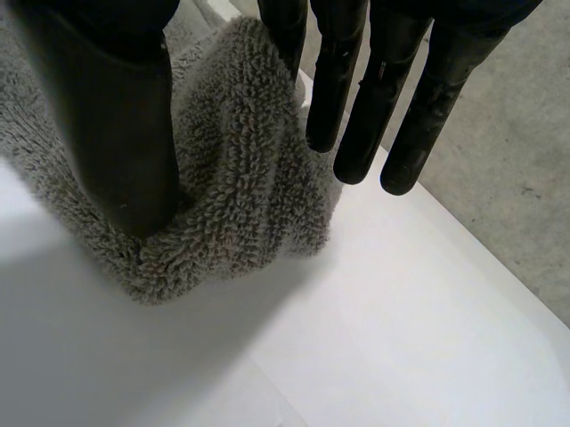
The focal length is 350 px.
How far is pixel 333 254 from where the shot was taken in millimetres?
362

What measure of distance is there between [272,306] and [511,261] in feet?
1.58

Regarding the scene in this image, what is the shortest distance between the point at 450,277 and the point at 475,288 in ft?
0.17

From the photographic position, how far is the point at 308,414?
0.797ft

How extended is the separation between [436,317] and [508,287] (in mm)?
226

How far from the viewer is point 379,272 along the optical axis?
0.38 m

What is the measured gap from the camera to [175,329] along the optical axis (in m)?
0.23

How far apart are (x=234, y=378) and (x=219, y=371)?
12mm

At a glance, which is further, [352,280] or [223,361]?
[352,280]

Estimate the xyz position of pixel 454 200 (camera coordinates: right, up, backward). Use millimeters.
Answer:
(292, 17, -590)

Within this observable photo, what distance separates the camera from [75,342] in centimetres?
19.8

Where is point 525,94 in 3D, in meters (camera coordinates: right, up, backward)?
(0.360, 0.172, -0.514)

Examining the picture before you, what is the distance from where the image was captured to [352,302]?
33.3cm

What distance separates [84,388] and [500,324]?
1.570 ft

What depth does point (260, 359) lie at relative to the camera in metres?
0.25

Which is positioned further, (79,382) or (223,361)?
(223,361)

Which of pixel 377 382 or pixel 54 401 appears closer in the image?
pixel 54 401

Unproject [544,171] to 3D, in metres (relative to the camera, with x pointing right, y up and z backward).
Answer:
(0.397, 0.059, -0.525)

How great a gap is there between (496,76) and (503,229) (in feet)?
0.78

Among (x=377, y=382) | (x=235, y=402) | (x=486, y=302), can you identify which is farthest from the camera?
(x=486, y=302)

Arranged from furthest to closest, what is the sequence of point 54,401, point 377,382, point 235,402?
point 377,382 > point 235,402 > point 54,401

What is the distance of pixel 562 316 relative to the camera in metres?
0.56

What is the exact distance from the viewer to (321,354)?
0.914 ft
